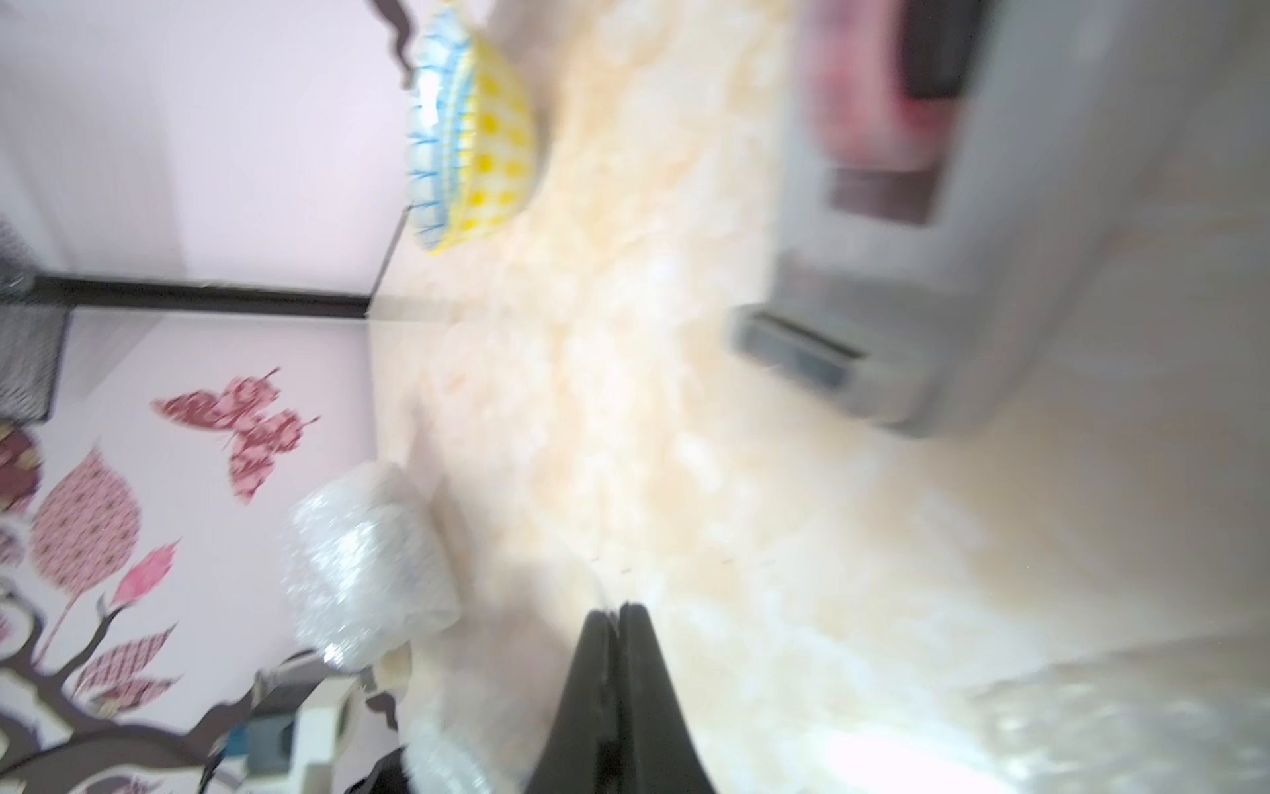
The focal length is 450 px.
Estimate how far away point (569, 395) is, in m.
0.253
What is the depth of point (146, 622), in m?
0.562
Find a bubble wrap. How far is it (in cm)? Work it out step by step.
Position in the image: (368, 580)
Edges: (320, 488), (396, 646)
Span in the image = √((396 - 320)² + (646 - 488)²) = 175 px
Real span ≈ 15.4 cm
Distance = focal length · real span / span in the image = 450 · 15.4 / 175 = 39.6 cm
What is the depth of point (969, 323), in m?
0.083
